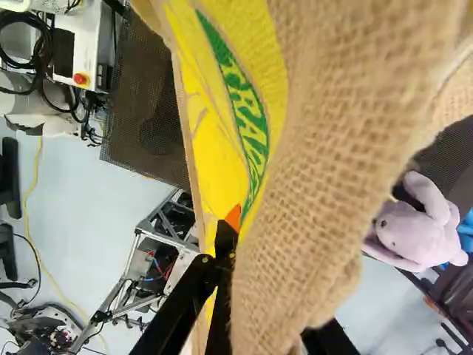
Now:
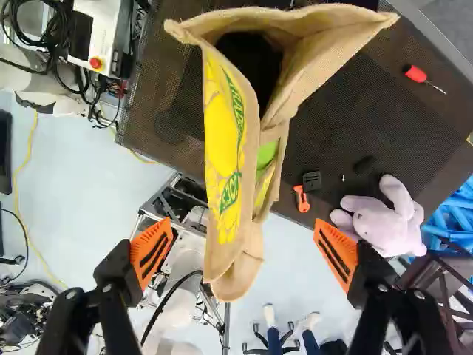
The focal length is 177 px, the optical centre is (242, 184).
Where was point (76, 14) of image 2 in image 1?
[58, 31]
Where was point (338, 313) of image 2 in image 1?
[366, 328]
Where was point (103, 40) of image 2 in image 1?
[86, 54]
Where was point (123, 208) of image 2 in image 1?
[128, 226]
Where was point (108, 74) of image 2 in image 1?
[94, 89]
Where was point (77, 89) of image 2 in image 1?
[68, 108]
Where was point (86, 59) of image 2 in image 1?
[71, 76]
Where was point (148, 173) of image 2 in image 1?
[151, 189]
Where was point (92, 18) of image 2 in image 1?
[73, 34]
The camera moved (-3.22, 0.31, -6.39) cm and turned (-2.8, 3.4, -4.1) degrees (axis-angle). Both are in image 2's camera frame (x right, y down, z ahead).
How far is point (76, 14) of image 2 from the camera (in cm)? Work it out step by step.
In image 1: (58, 31)
Lens distortion: too large to triangulate
Depth: about 46.6 cm
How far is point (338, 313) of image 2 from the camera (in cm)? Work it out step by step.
In image 1: (366, 328)
Lens distortion: small
Without the rotation = (366, 328) rotated by (2.8, -3.4, 4.1) degrees = (337, 317)
Shift in y = 317 - 313 = 4 px, too small to triangulate
Depth: about 186.7 cm
